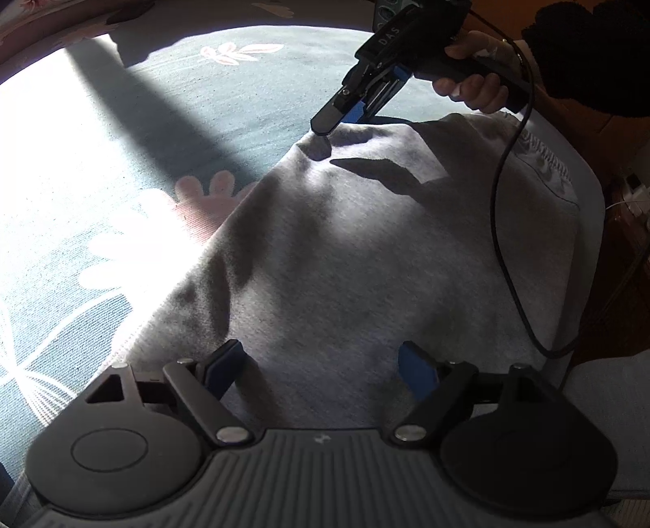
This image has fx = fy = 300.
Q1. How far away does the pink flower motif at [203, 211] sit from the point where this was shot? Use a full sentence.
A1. The camera sees the pink flower motif at [203, 211] at a depth of 20.6 centimetres.

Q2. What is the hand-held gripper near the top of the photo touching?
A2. The grey fabric garment.

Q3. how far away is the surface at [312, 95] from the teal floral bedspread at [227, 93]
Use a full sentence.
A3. The straight-line distance between the teal floral bedspread at [227, 93] and the surface at [312, 95] is 9.9 centimetres.

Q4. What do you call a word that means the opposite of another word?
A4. An antonym.

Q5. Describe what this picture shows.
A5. A grey garment lies on a light blue floral bed cover in patchy sunlight, with a black gripper in the foreground and a person's hand holding another black gripper at the garment's far edge.

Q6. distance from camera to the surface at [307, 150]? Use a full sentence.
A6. The distance from the camera to the surface at [307, 150] is 22.1 centimetres.

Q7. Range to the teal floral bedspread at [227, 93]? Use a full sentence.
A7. In this image, the depth of the teal floral bedspread at [227, 93] is roughly 28.4 centimetres.

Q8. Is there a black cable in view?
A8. Yes, there is.

